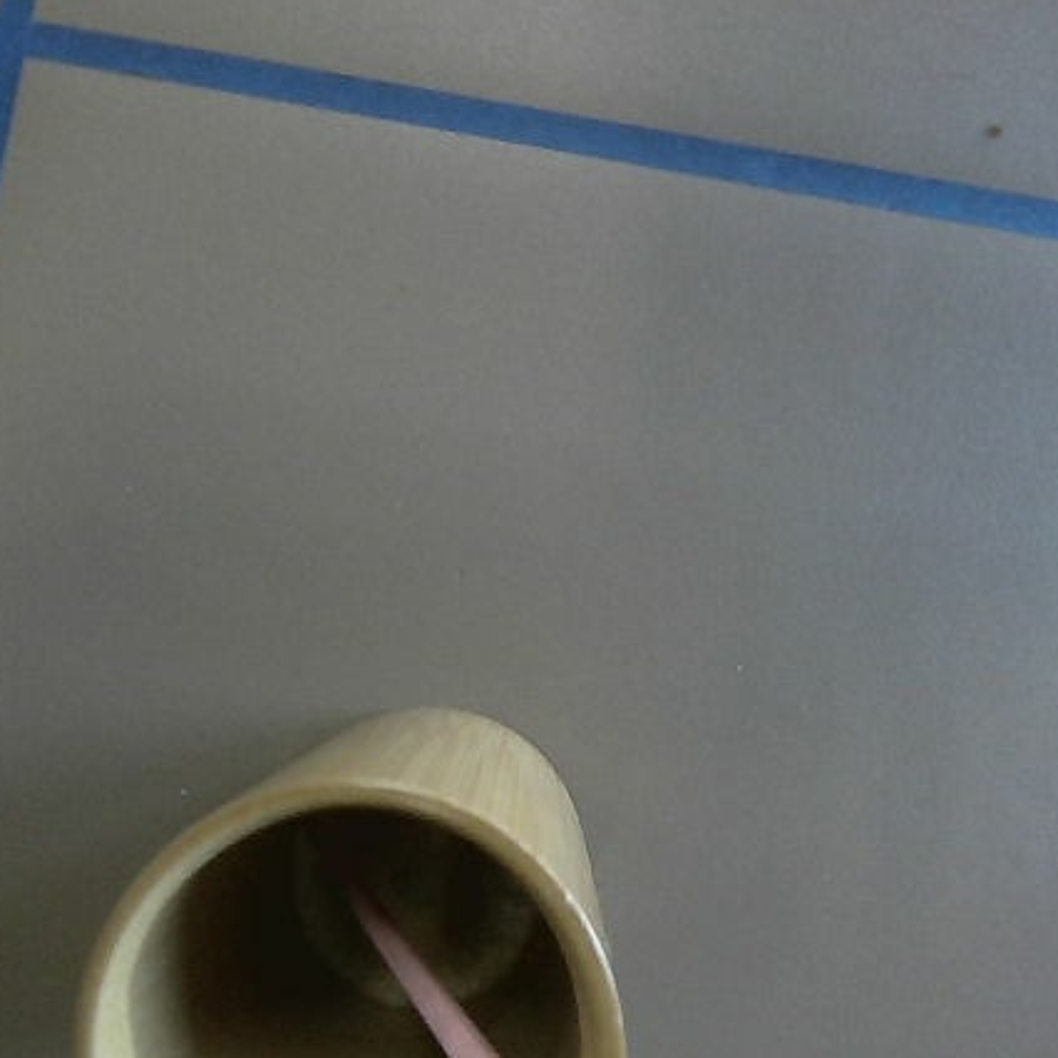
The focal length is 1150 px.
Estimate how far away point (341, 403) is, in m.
0.302
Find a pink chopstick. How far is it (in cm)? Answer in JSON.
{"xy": [453, 1031], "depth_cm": 19.9}
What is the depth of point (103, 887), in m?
0.301
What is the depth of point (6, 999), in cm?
30.1
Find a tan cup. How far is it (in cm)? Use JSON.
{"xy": [254, 1051], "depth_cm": 23.0}
